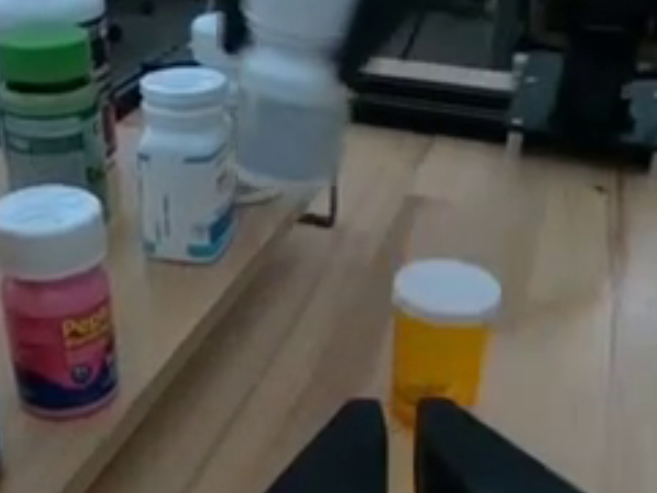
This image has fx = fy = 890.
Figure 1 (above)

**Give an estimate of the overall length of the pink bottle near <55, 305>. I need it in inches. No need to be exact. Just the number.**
3

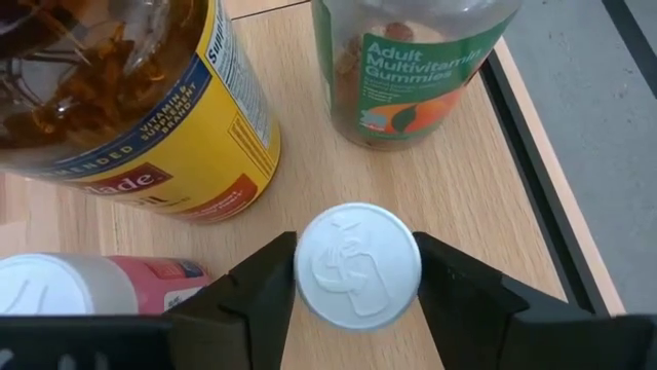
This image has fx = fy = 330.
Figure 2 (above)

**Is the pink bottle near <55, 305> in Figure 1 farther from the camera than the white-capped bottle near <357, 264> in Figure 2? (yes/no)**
Yes

